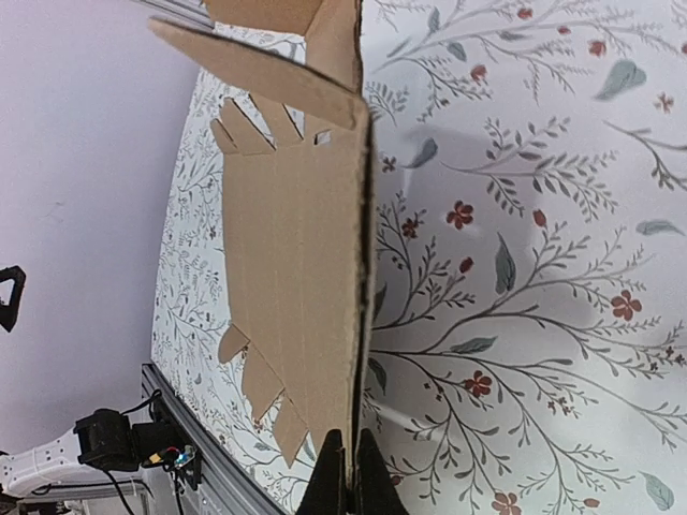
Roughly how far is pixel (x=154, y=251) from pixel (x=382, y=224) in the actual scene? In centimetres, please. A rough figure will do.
56 centimetres
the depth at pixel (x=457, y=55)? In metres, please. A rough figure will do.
0.21 metres
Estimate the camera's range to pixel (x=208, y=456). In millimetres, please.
399 millimetres
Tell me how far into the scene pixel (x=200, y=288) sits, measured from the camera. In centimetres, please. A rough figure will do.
45 centimetres
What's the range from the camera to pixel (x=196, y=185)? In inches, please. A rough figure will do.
20 inches
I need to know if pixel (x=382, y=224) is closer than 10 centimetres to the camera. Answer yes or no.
no
